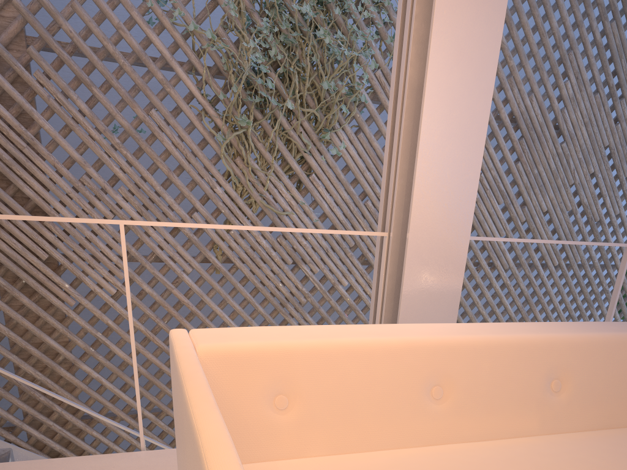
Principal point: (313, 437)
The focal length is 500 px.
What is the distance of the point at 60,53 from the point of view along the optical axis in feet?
6.24

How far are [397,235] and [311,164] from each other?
1578mm

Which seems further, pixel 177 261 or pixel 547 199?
pixel 547 199

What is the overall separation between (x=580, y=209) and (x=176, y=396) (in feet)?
16.6

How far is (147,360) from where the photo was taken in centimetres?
253

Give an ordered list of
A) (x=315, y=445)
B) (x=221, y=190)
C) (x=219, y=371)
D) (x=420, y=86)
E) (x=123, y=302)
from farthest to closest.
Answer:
(x=123, y=302) > (x=221, y=190) > (x=420, y=86) > (x=315, y=445) > (x=219, y=371)

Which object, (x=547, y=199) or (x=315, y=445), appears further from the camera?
(x=547, y=199)

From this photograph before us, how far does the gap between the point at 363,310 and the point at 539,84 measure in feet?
5.20

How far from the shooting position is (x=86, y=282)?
2.23m

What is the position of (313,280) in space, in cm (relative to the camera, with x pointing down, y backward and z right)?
(-83, -266, 0)

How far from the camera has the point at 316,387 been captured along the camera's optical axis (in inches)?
27.5

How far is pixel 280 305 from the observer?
2.64 metres

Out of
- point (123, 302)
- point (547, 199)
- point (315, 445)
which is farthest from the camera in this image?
point (123, 302)

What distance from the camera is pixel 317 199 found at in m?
2.50

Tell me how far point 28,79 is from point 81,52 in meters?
0.26

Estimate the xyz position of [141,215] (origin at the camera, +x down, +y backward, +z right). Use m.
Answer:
(-1.00, -2.27, -0.77)

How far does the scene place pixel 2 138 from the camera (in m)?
1.93

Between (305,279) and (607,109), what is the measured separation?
213 cm

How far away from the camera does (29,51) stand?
1.87 meters

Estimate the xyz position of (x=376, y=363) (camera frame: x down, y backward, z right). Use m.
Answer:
(-0.11, -0.72, 0.09)

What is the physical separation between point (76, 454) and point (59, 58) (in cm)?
170

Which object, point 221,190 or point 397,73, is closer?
point 397,73

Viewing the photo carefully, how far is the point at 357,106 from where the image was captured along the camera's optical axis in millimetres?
2474
